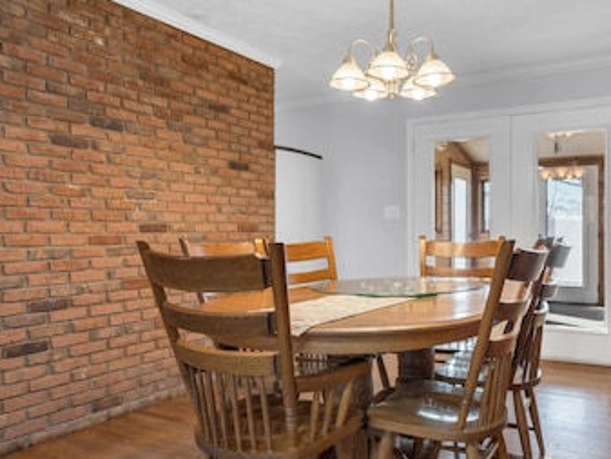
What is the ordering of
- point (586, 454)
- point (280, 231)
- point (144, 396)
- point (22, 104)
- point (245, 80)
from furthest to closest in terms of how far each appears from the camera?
point (280, 231), point (245, 80), point (144, 396), point (22, 104), point (586, 454)

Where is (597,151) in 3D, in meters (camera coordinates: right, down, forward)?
(2.22, -0.59, 4.02)

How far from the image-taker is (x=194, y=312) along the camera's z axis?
160cm

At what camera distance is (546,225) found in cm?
421

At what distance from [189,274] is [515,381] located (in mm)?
1418

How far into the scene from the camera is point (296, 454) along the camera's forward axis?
1526 mm

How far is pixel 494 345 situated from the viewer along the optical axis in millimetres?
1616

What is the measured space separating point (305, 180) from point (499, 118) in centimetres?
185

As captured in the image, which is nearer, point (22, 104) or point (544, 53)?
point (22, 104)

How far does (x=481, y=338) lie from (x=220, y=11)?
2.75m

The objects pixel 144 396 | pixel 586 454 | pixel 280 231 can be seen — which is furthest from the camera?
pixel 280 231

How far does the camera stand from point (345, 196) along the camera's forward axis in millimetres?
5343

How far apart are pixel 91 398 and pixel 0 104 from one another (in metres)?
1.55

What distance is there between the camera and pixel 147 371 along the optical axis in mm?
3496

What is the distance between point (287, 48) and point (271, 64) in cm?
29

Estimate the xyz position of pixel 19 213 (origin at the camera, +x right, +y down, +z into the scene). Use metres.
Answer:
(-1.35, -0.08, 2.90)

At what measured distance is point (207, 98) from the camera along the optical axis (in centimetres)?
393

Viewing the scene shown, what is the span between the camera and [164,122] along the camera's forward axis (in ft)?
11.9

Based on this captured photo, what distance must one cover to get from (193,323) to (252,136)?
111 inches

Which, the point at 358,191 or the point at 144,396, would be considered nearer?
the point at 144,396

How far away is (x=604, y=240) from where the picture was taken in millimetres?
3985

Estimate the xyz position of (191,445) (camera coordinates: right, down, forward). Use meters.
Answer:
(-0.54, 1.05, 2.82)

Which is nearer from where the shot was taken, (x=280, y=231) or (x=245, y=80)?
(x=245, y=80)
